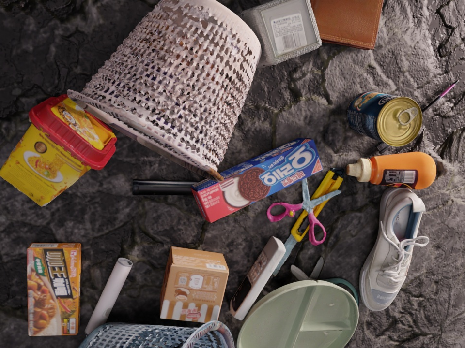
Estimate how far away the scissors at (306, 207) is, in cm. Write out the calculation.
Edge pixels: (266, 213), (326, 234)
True span parallel to the image plane ≈ 10.9 cm
Span in the image = √((326 − 266)² + (234 − 213)²) = 64 px
Focal length ≈ 440 px
Depth = focal length × true span / span in the image = 440 × 10.9 / 64 = 74.9 cm
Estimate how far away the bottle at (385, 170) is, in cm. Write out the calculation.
Edge pixels: (346, 170), (436, 170)
True span parallel to the image plane ≈ 15.7 cm
Span in the image = 436 − 346 = 90 px
Depth = focal length × true span / span in the image = 440 × 15.7 / 90 = 76.8 cm
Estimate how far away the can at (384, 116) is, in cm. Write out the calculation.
Edge pixels: (347, 118), (422, 118)
True span parallel to the image plane ≈ 12.1 cm
Span in the image = 422 − 347 = 75 px
Depth = focal length × true span / span in the image = 440 × 12.1 / 75 = 71.0 cm
